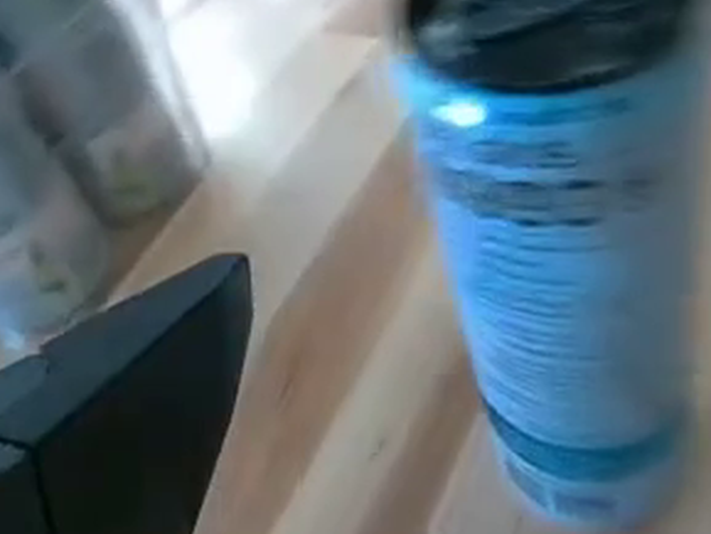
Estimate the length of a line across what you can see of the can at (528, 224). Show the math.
Actual span ≈ 5.1 cm
Edge pixels: (436, 227), (694, 219)
Span in pixels = √((694 - 436)² + (227 - 219)²) = 258 px
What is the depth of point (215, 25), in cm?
47.5
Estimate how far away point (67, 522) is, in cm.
6.3
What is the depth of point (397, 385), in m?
0.269
